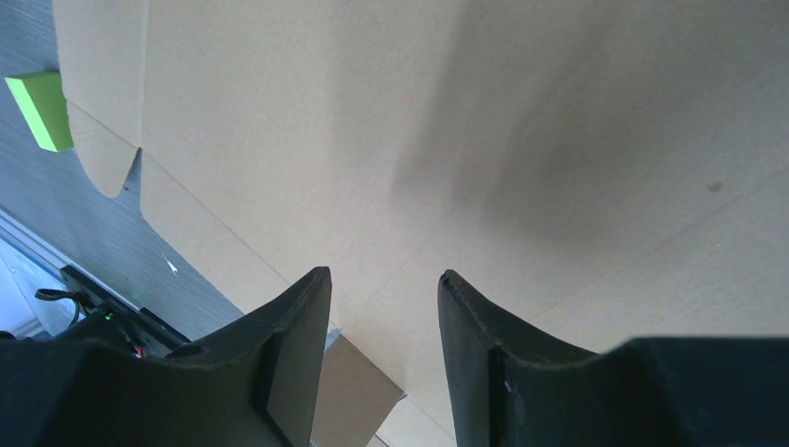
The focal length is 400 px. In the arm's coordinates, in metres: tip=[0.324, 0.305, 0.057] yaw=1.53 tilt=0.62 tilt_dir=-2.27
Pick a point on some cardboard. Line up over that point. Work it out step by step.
Cardboard: pixel (395, 142)
Spot straight below the gripper: (431, 226)
Gap right in the picture ~ -0.018 m
Gap up in the picture ~ 0.037 m
Picture right, in the arm's axes = (cos(yaw), sin(yaw)) = (cos(1.53), sin(1.53)) = (0.041, 0.999)
Picture up, in the arm's axes = (-sin(yaw), cos(yaw)) = (-0.999, 0.041)
Move = gap right * picture right + gap up * picture up = -0.018 * (0.041, 0.999) + 0.037 * (-0.999, 0.041) = (-0.038, -0.016) m
New position = tip + move = (0.324, 0.305) + (-0.038, -0.016) = (0.286, 0.289) m
Length of the move = sqrt((-0.038)**2 + (-0.016)**2) = 0.041 m
Lined up before the move (within 0.02 m)? 0.041 >= 0.02, so no
